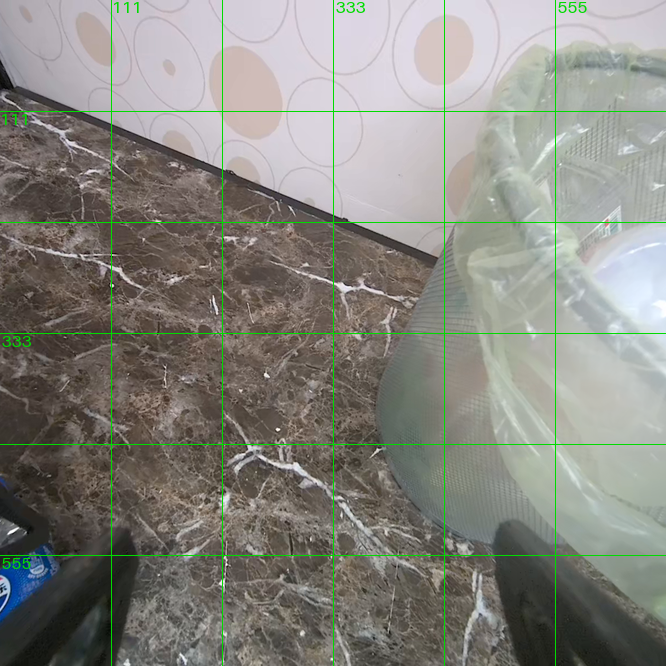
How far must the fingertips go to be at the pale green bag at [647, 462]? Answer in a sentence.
The separation between the fingertips and the pale green bag at [647, 462] measures 11.1 centimetres.
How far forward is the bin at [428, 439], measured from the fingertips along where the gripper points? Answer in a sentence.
The remaining forward travel before the fingers are even with the bin at [428, 439] is 15.9 centimetres.
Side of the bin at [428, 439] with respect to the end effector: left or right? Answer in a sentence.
To reach the bin at [428, 439], the hand has to go right.
